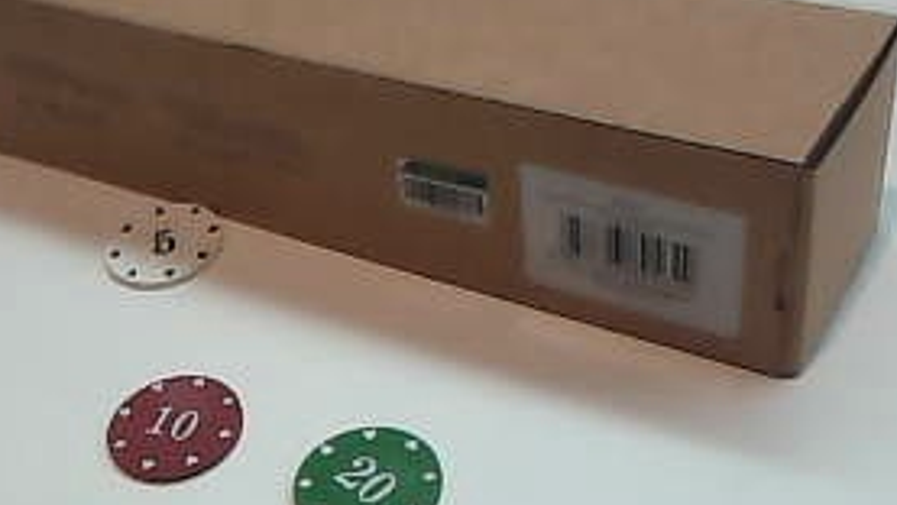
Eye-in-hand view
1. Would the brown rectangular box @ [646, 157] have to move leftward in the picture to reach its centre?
Yes.
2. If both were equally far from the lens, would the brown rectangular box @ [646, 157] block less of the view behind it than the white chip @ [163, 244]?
No.
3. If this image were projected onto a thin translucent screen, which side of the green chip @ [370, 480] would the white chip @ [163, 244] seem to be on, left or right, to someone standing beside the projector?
Left.
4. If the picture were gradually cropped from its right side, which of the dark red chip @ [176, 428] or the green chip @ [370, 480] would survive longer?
The dark red chip.
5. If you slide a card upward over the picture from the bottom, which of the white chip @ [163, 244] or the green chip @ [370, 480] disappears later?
The white chip.
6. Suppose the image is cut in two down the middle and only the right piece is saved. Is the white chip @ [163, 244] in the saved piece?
No.
